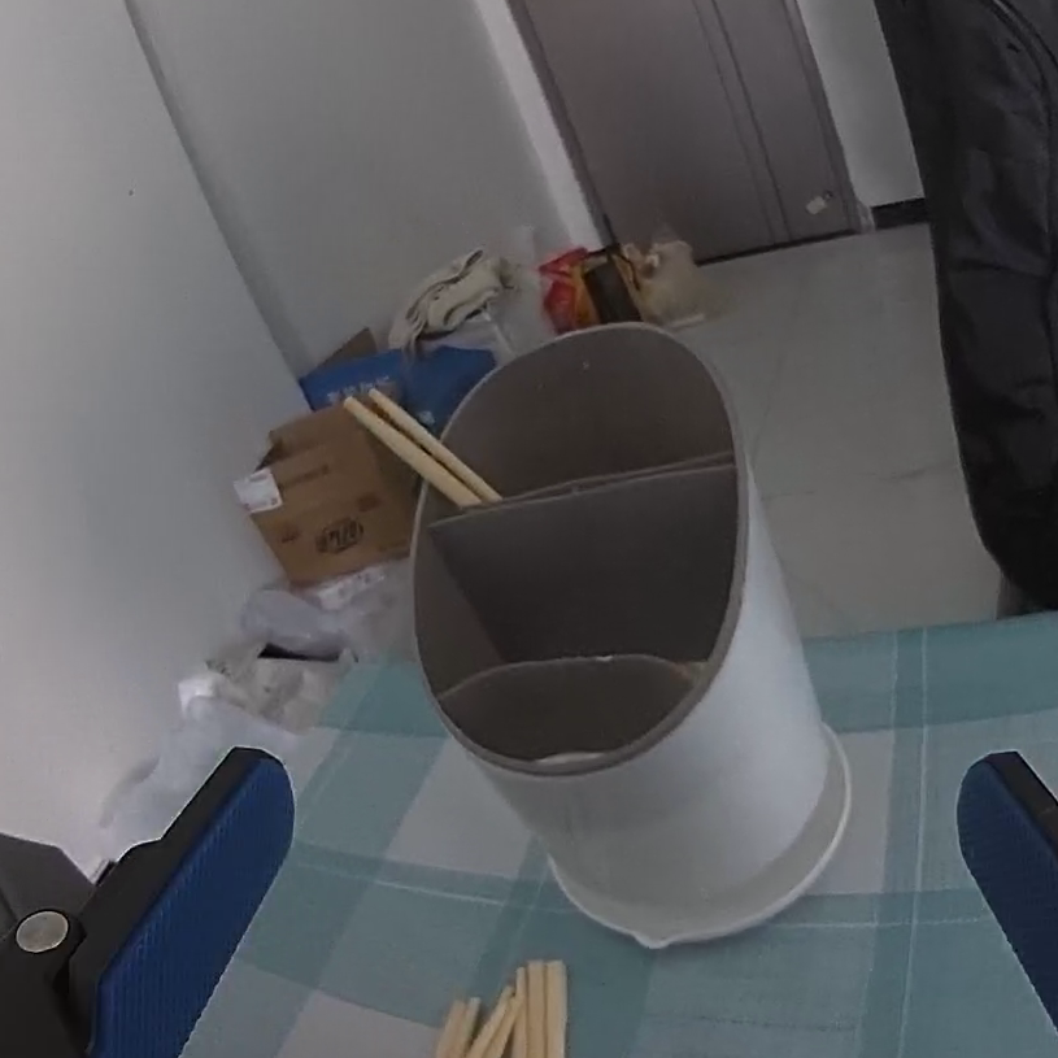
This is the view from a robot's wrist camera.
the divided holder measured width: 10 centimeters.
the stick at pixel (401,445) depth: 25 centimeters.
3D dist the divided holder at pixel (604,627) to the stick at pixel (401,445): 9 centimeters.
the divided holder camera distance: 25 centimeters.
